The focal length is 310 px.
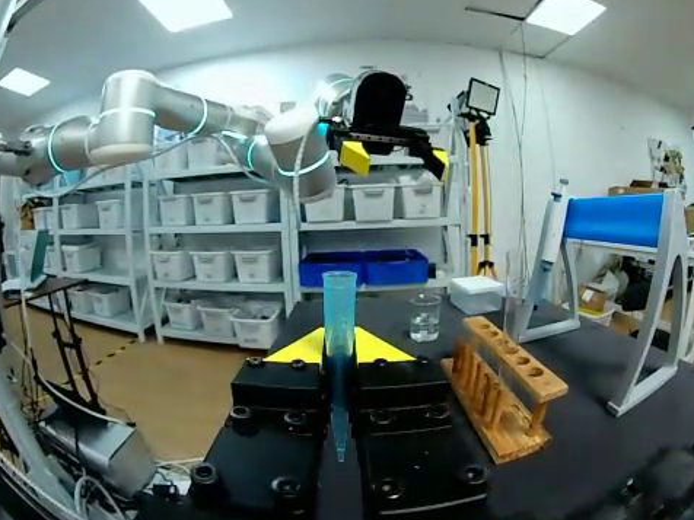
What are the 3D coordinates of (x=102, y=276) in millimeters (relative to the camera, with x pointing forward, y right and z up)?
(2127, -2180, -230)

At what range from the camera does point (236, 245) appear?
2.49 meters

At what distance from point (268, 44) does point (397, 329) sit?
278.9 centimetres

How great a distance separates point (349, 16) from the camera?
192.5 centimetres

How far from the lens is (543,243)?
0.48m

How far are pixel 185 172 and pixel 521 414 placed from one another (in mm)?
2328

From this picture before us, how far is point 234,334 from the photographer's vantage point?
2.10 meters

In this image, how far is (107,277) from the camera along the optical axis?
2110 mm

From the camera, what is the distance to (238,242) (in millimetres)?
2486

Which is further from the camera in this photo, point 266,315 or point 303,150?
point 266,315

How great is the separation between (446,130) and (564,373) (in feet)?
6.24

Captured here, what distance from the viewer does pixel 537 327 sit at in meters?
0.56

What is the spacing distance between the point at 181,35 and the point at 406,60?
2.07 m

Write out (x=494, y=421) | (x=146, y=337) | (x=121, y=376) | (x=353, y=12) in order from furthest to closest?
(x=146, y=337) > (x=353, y=12) > (x=121, y=376) > (x=494, y=421)

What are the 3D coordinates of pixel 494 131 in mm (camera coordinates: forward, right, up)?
(2386, 1360, 1123)

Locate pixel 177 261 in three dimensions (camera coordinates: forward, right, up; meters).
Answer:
(2.029, -1.248, -0.043)

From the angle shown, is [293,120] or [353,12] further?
[353,12]

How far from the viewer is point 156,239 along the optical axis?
8.113ft

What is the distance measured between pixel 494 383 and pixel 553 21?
9.605 feet

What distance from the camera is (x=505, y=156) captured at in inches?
94.95

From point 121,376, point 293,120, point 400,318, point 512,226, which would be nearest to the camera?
point 293,120

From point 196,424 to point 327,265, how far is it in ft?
4.12

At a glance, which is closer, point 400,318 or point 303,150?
point 303,150
